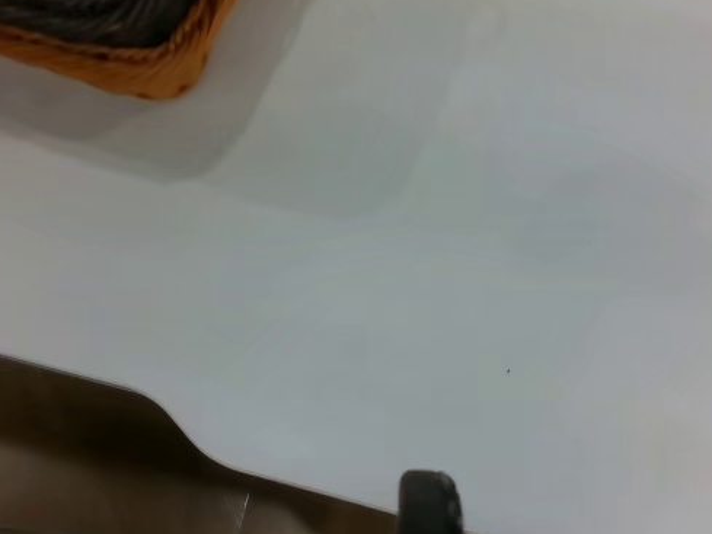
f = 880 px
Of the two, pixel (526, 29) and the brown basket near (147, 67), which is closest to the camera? The brown basket near (147, 67).
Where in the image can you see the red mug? I don't see the red mug anywhere in the frame.
